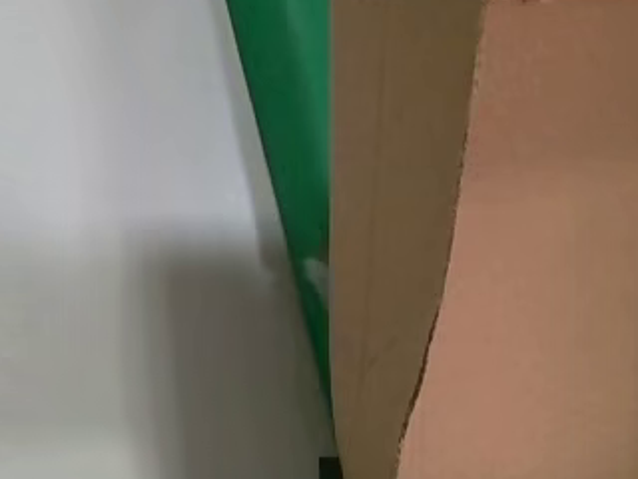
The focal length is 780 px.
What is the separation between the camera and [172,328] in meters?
0.26

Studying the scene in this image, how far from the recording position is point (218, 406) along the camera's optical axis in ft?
0.87

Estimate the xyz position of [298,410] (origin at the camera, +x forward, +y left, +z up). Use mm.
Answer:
(284, 8, -61)

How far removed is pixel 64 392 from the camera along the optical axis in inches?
9.17

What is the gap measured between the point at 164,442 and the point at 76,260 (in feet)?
0.21

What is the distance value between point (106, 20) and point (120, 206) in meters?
0.07

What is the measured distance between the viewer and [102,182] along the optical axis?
0.26 m

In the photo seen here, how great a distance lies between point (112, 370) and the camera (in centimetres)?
24.4

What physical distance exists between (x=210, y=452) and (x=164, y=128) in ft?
0.37

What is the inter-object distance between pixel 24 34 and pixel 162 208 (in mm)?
73

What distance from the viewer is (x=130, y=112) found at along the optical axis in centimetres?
27.0

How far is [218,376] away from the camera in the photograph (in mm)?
268

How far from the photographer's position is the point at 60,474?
0.743ft

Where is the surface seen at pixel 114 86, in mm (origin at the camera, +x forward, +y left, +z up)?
(267, 71, 53)

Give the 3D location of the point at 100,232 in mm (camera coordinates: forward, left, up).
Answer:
(252, 71, 2)

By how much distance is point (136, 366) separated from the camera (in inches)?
9.84
